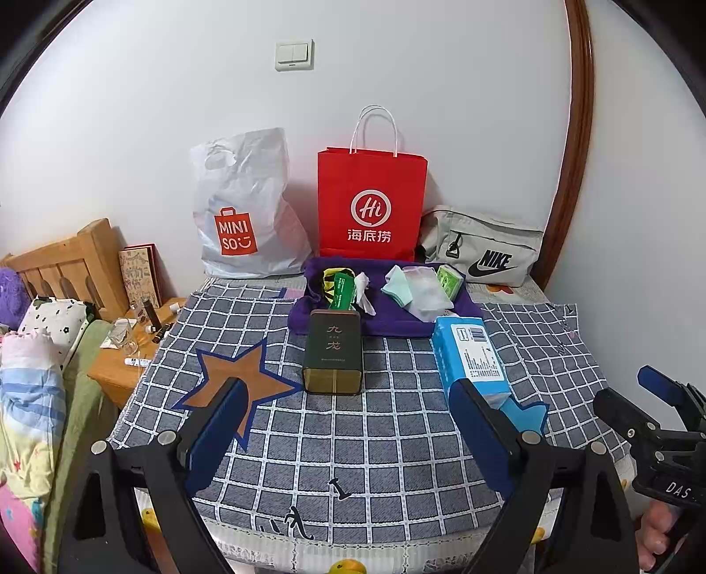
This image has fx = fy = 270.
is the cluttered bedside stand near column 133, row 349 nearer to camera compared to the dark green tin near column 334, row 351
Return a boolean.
false
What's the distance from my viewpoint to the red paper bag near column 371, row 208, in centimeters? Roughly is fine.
55 centimeters
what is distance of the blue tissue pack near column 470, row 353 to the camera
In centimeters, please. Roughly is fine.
37 centimeters
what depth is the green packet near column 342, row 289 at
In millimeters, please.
517 millimeters
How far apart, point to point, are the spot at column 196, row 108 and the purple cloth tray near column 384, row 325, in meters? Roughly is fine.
0.70 meters
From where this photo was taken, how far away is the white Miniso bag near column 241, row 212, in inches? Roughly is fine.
18 inches
